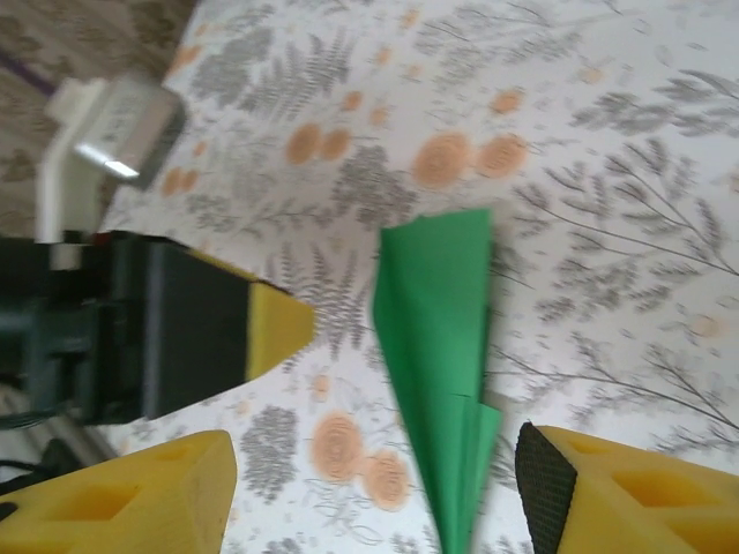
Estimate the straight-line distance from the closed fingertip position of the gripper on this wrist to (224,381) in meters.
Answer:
0.08

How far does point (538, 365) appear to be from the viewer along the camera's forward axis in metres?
0.22

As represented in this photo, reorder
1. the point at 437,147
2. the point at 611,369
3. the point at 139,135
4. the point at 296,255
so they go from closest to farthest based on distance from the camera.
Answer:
the point at 139,135 < the point at 611,369 < the point at 437,147 < the point at 296,255

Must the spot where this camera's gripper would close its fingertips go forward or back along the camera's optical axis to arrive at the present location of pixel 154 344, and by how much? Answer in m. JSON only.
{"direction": "forward", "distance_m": 0.053}

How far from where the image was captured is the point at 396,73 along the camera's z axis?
348mm

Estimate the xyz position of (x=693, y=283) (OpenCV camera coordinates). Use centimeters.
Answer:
(13.9, 0.3, 19.4)

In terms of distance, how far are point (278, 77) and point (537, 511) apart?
457mm

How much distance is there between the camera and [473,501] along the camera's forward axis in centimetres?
21.3

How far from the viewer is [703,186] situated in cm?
20.3

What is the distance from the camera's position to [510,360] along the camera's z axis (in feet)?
0.76

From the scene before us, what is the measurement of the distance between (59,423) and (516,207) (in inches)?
21.68

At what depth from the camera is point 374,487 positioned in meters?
0.26

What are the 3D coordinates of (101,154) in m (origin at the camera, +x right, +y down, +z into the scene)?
(-0.101, -0.045, 0.165)

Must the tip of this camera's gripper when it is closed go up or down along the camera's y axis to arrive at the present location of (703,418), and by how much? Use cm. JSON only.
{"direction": "down", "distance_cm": 2.1}

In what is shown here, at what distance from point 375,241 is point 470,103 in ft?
0.36

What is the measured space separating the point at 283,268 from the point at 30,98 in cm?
50.9

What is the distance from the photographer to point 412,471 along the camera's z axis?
0.24 meters

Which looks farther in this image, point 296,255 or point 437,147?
point 296,255

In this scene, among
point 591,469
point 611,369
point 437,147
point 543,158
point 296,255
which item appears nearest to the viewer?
point 591,469

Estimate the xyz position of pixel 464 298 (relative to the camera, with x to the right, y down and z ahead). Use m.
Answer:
(0.048, 0.011, 0.235)

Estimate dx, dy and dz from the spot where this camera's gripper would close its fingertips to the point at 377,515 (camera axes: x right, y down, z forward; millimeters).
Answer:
(1, 97, 155)

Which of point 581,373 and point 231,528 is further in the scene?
point 231,528

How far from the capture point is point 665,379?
19.0 cm

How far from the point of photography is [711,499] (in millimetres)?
62

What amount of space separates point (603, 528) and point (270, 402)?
0.29 m

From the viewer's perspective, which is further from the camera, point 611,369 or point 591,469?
point 611,369

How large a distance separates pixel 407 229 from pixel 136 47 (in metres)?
0.64
